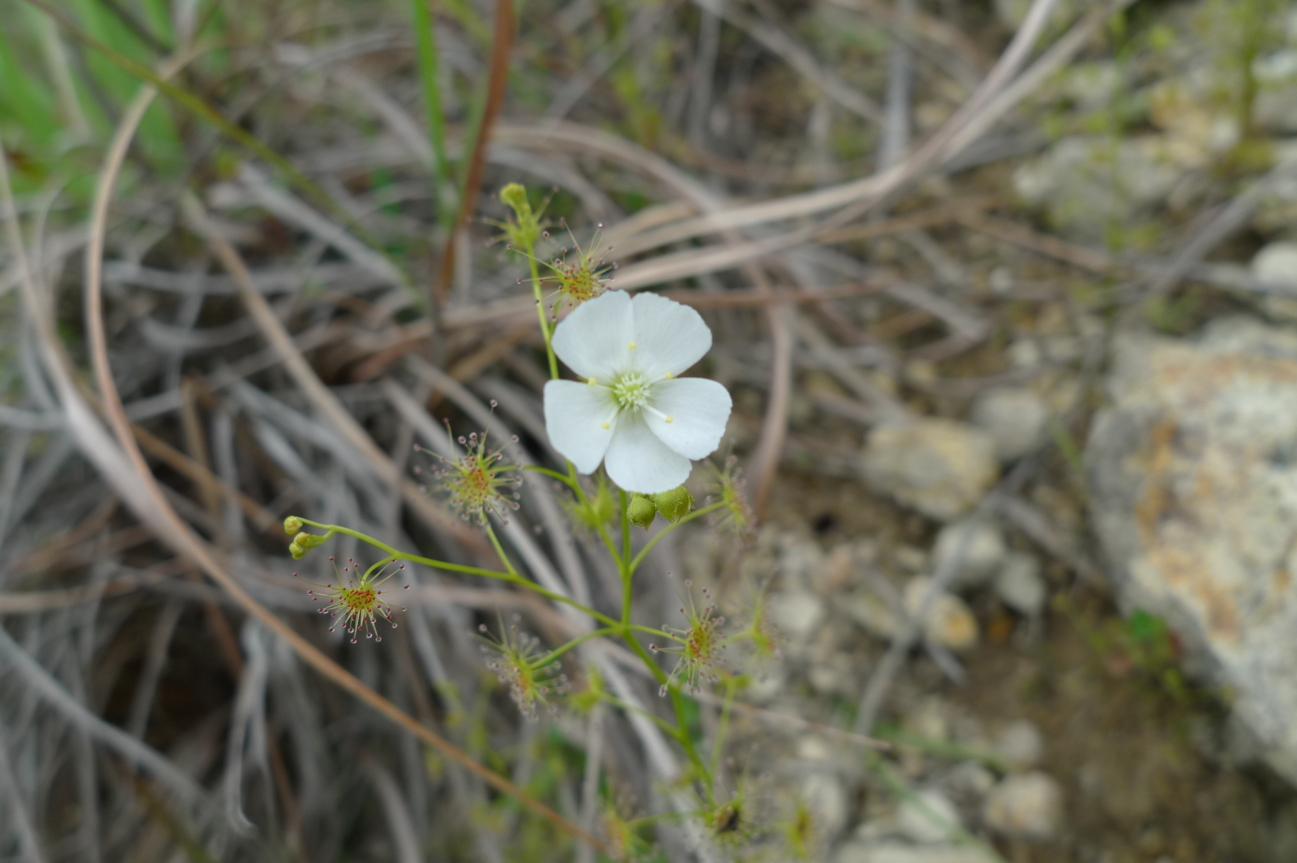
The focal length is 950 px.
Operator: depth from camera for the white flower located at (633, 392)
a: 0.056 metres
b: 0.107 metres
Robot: b: 0.107 metres
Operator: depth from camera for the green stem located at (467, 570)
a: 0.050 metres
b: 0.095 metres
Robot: b: 0.095 metres
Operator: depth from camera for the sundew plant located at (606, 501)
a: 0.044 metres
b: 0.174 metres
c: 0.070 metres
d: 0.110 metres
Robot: d: 0.110 metres
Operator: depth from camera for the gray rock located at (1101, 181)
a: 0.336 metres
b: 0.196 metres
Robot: b: 0.196 metres
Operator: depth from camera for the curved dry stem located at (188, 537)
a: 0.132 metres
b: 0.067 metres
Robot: a: 0.132 metres
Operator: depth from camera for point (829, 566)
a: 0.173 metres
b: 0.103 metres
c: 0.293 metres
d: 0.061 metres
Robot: a: 0.173 metres
